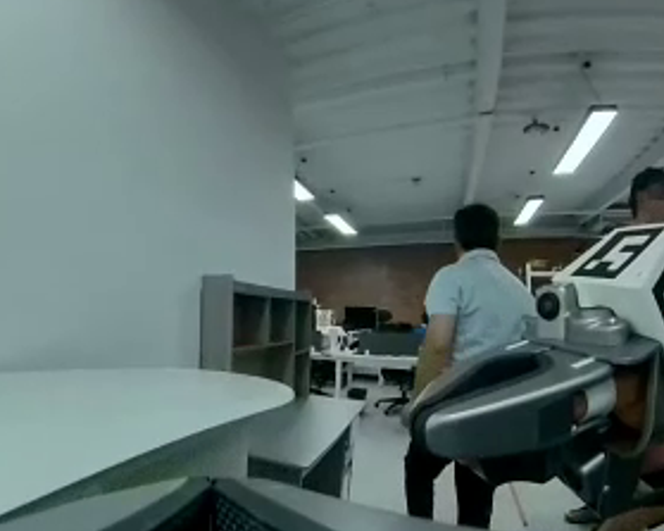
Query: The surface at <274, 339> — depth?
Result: Estimated at 1748mm.
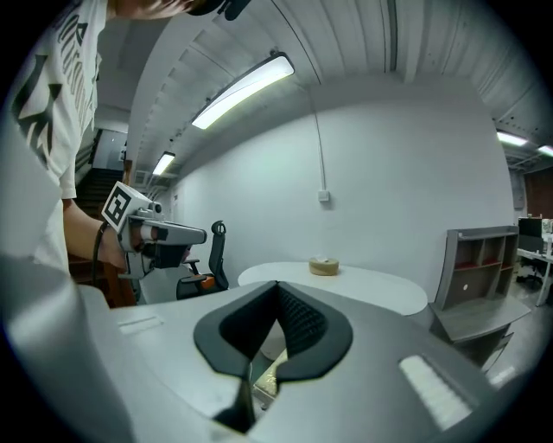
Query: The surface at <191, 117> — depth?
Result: Estimated at 1345mm.
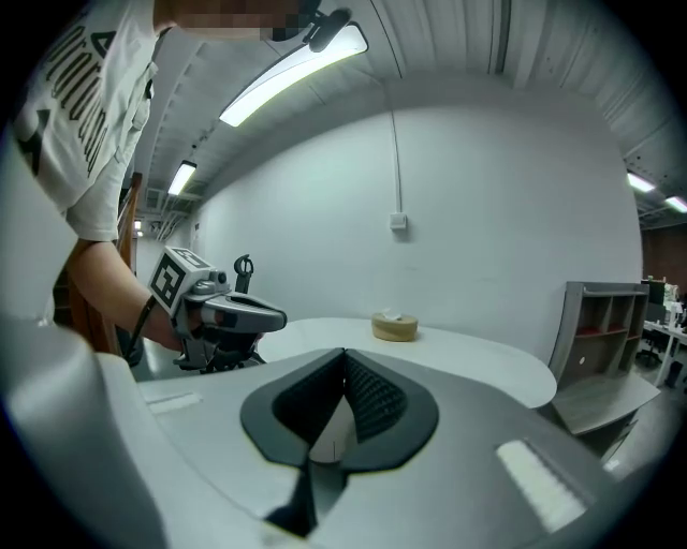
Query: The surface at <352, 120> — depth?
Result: Estimated at 1000mm.
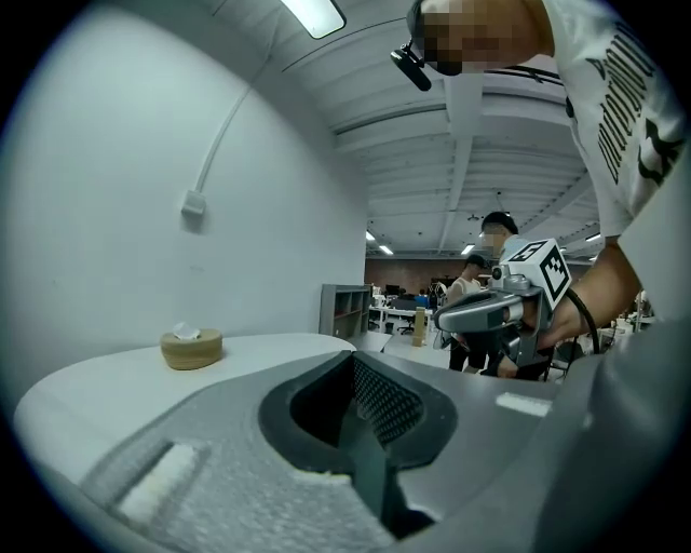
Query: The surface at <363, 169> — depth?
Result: Estimated at 2086mm.
